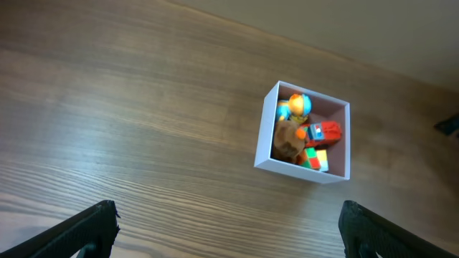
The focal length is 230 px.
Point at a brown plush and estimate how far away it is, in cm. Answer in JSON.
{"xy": [287, 143], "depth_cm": 47.4}
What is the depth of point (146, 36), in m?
0.60
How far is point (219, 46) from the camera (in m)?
0.64
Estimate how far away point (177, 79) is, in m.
0.58
